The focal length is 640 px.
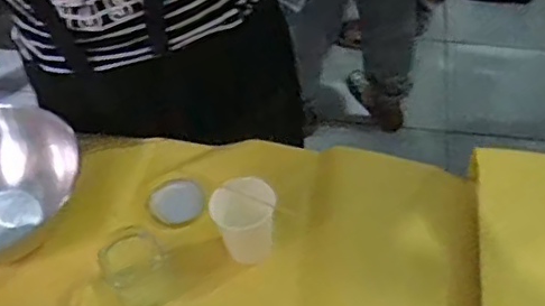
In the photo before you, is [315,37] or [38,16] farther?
[315,37]

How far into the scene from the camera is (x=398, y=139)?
1.78 m

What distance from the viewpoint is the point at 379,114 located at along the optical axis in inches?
69.80

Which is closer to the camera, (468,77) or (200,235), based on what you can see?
(200,235)

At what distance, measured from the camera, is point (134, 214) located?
0.77 m

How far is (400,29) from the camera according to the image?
1.64 metres

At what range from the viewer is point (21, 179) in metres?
0.81

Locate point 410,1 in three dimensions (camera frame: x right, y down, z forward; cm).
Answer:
(34.8, -38.1, 160.8)

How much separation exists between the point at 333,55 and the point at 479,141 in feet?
1.46

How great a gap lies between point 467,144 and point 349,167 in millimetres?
817

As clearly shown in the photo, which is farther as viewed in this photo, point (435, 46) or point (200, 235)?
point (435, 46)

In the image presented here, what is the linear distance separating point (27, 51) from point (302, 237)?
1.366 feet

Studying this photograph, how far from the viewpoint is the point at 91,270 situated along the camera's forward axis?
0.73 m

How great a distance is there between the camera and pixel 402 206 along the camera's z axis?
0.79 m

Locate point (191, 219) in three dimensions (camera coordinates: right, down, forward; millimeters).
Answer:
(-97, 79, 771)

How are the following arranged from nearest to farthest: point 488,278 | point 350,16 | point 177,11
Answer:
point 488,278
point 177,11
point 350,16

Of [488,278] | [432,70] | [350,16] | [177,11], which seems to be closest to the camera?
[488,278]

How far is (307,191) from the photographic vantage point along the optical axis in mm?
816

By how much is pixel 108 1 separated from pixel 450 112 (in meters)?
1.25

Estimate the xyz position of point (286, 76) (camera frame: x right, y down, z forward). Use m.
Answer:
(0.022, -0.117, 0.987)

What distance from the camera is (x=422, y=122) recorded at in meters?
1.75

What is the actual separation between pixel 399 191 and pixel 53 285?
0.42m

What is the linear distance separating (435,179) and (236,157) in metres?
0.26
